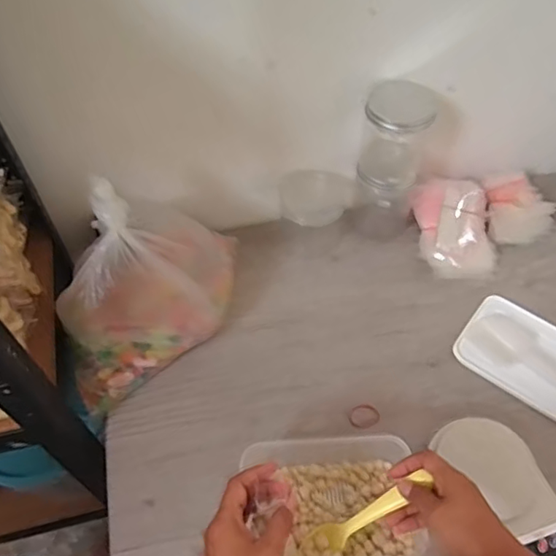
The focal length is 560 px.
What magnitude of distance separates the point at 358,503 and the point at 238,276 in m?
0.365

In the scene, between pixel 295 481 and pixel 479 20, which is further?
pixel 479 20

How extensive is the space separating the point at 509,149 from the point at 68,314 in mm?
921

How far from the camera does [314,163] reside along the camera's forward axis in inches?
30.88

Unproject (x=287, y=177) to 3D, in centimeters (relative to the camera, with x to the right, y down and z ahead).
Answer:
(1.3, -14.1, 78.7)

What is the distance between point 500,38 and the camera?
109.8cm

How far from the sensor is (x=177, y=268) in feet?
2.232

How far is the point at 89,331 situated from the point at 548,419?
0.586 m

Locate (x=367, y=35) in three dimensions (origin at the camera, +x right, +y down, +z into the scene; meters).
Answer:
(0.106, -0.289, 0.664)

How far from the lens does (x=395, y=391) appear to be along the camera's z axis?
2.396ft

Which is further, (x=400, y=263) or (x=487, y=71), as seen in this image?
(x=487, y=71)

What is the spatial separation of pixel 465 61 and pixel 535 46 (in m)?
0.153

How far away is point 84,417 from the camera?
0.728m

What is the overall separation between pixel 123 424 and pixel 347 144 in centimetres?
47.7

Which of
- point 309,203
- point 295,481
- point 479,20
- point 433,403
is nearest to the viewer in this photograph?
point 295,481

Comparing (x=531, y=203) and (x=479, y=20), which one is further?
(x=479, y=20)

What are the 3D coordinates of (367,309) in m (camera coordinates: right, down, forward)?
(0.127, 0.045, 0.793)

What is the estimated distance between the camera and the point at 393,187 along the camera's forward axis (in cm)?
78.7

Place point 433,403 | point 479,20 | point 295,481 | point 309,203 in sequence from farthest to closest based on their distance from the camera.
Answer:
point 479,20 > point 309,203 > point 433,403 > point 295,481

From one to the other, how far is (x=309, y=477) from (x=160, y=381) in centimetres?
23.5

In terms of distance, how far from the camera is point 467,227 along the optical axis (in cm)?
80.6

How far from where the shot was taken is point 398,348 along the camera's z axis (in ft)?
2.490

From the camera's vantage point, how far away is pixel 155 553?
0.633 m
